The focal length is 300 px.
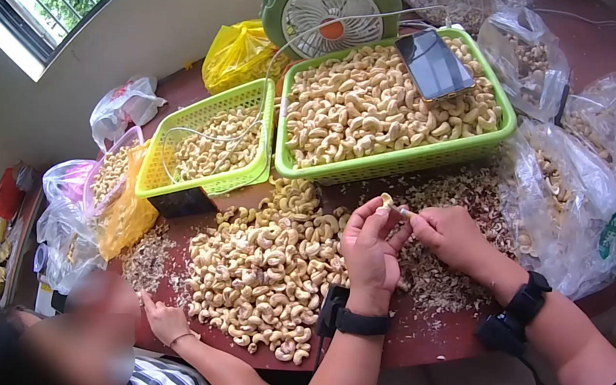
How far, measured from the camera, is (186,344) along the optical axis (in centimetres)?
38.3

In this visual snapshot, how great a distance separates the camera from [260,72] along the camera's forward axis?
642mm

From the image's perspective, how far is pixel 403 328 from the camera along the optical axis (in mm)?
347

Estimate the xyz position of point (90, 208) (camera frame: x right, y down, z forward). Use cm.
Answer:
(-63.5, 4.7, 70.9)

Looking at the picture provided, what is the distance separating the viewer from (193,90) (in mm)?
890

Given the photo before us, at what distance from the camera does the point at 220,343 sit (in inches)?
16.90

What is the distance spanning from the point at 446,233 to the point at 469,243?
0.03 m

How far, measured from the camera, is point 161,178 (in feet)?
2.09

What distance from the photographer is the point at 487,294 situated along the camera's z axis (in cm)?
32.3

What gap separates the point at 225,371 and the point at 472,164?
1.573 ft

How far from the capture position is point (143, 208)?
60.2cm

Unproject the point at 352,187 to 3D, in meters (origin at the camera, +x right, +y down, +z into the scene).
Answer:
(0.072, -0.007, 0.481)

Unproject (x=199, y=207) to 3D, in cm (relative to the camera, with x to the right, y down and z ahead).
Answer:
(-22.2, 3.1, 59.2)

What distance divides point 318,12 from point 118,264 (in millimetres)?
730

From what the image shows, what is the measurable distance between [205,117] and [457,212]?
1.891 ft

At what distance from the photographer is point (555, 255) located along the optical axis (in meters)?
0.28

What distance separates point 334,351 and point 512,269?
0.745ft
